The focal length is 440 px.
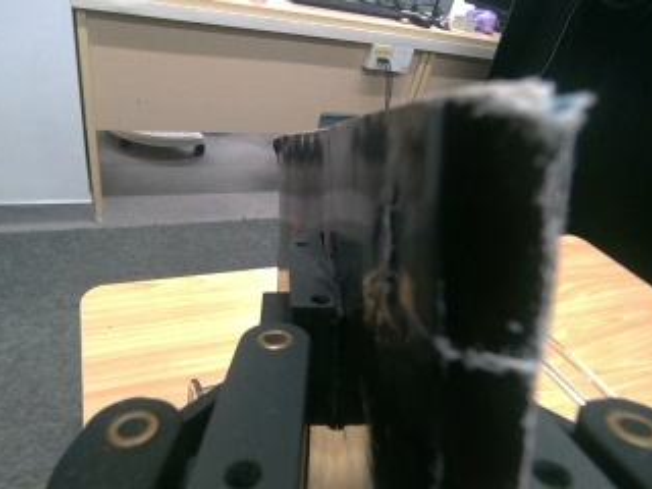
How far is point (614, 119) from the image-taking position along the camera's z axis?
1518mm

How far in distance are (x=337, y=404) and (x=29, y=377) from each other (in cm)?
117.7

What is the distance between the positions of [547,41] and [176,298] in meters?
1.424

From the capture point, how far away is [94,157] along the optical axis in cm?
139.7

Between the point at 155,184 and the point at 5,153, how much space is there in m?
0.560

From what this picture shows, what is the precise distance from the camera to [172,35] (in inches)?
50.56

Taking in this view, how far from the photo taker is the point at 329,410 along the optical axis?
0.088 m

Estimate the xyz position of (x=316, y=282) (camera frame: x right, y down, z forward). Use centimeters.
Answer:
(-0.2, 0.8, 9.4)

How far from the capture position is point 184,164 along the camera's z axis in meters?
1.936

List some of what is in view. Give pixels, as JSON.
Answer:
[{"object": "magazine", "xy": [457, 296]}]

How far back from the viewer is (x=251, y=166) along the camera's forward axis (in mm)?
2057

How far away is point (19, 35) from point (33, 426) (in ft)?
3.286

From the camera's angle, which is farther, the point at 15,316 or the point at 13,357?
the point at 15,316

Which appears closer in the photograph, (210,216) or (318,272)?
(318,272)

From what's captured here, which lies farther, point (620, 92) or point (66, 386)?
point (620, 92)

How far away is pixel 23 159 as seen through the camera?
1.308 metres

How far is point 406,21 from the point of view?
1670mm

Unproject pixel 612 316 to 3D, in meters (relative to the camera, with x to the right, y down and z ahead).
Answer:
(0.386, 0.098, 0.629)
